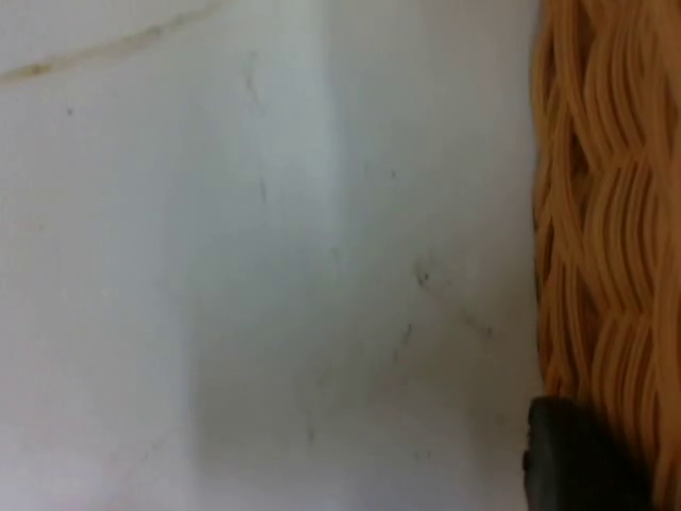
<question>How far away does the surface at (551, 232) sit from the point where this was shot (m)?</question>
<answer>I'd estimate 0.120m.</answer>
<question>depth from camera for the surface at (271, 202)
Give it in m.</question>
<answer>It's about 0.115m away.</answer>
<question>How far away from the viewer does the surface at (561, 426) sit (m)?</question>
<answer>Looks like 0.106m.</answer>
<question>depth from camera for the surface at (467, 181)
Give it in m.</question>
<answer>Estimated at 0.124m.</answer>
<question>How far is it from the surface at (334, 369) over to the surface at (561, 426) (m)?</question>
<answer>About 0.039m, straight-line.</answer>
<question>Determine whether the surface at (168, 366) is positioned at a distance of less than 0.2m from the camera. Answer yes or no.</question>
<answer>yes</answer>
<question>Next, the distance between the surface at (551, 232) and the surface at (351, 129). Give it in m.</question>
<answer>Close to 0.041m.</answer>
<question>Along the viewing direction, how far away is the surface at (351, 129) (m)?</question>
<answer>Close to 0.119m.</answer>
